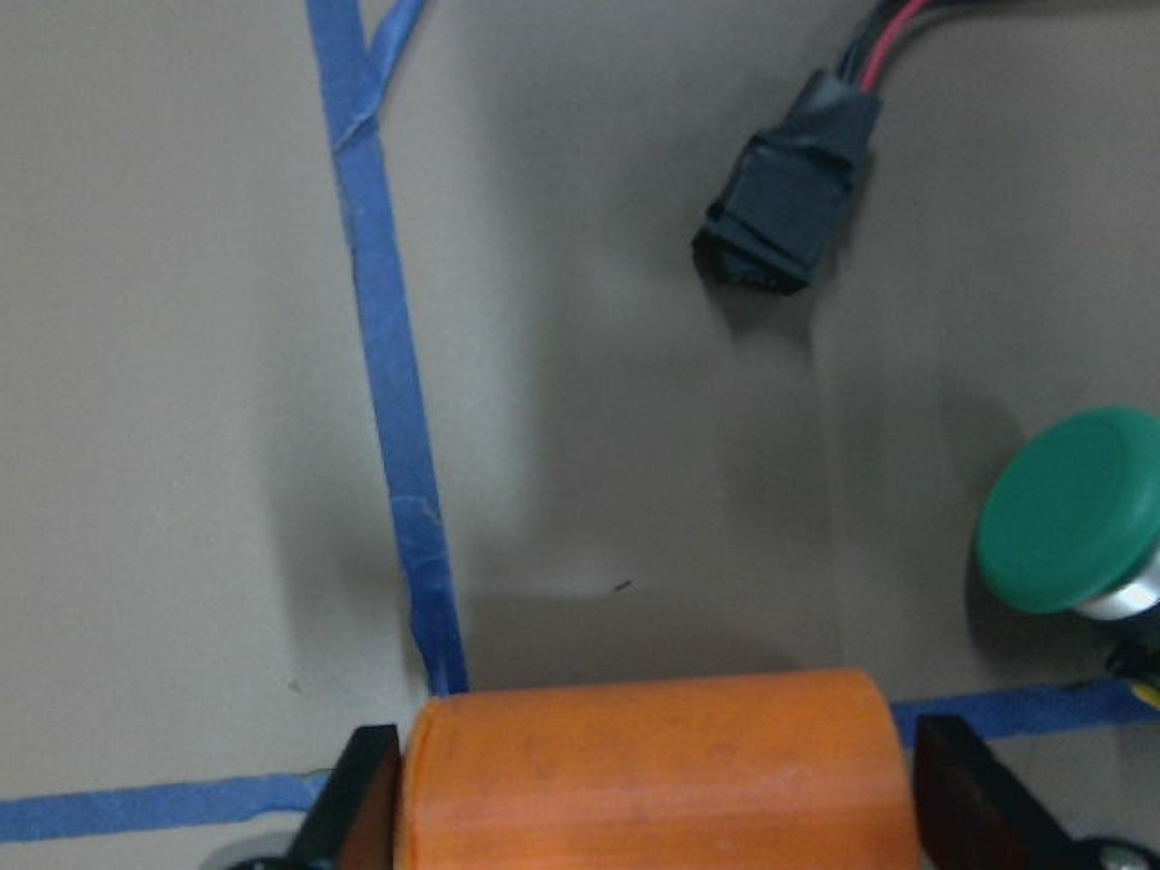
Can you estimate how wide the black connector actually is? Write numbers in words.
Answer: twenty millimetres
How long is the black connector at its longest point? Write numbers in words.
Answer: thirty-eight millimetres
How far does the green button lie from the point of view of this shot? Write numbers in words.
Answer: one hundred thirty-six millimetres
